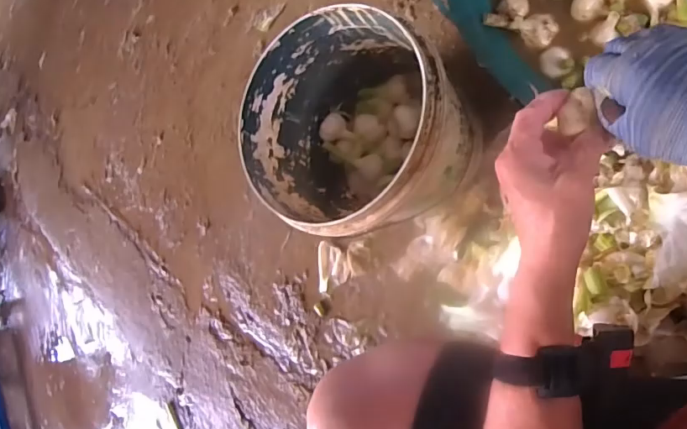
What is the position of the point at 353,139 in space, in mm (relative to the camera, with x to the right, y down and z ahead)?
(11, -105, 731)

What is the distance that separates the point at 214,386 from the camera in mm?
945

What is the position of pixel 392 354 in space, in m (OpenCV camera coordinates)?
(0.034, 0.105, 0.383)

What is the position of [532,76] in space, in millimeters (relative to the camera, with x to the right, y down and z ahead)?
(209, -161, 547)

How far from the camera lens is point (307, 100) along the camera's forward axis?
70.1cm

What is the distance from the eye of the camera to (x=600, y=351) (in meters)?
0.318

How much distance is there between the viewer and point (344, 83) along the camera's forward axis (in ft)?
2.354

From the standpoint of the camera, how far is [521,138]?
12.48 inches

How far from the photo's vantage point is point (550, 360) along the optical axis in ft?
1.001

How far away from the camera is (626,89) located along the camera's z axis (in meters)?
0.259

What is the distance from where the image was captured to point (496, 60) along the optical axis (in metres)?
0.544

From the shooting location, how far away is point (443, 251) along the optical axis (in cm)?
70.6
